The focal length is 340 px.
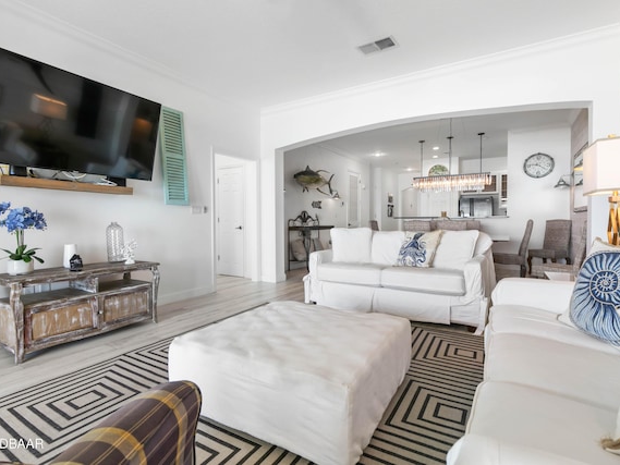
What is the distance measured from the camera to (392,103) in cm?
423

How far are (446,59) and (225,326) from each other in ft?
11.9

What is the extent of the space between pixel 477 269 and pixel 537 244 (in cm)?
438

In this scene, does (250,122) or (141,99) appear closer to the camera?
(141,99)

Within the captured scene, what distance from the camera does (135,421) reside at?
649 millimetres

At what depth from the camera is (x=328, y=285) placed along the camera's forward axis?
3801 mm

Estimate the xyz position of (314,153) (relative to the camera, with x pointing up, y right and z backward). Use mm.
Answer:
(1754, 93, -7397)

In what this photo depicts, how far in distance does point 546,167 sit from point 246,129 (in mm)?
5386

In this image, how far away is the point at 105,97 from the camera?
3040 millimetres

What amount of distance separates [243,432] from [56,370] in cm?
154

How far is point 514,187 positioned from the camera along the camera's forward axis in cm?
644

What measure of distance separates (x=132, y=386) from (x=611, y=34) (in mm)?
4881

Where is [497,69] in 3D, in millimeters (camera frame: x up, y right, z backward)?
(1762, 2018, -3653)

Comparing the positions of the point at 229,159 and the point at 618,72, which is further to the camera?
the point at 229,159

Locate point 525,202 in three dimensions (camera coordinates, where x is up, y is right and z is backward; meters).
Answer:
(0.57, 4.04, -6.36)

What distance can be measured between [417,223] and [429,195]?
4.51 meters

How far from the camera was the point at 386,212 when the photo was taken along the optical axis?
11.0 m

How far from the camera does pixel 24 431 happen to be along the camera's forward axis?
5.12ft

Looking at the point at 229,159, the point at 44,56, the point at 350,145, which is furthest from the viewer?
the point at 350,145

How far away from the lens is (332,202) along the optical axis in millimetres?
8269

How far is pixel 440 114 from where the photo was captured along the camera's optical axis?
3986 millimetres

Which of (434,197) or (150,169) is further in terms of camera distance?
(434,197)

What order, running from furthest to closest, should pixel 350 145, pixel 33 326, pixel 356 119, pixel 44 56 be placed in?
pixel 350 145 → pixel 356 119 → pixel 44 56 → pixel 33 326
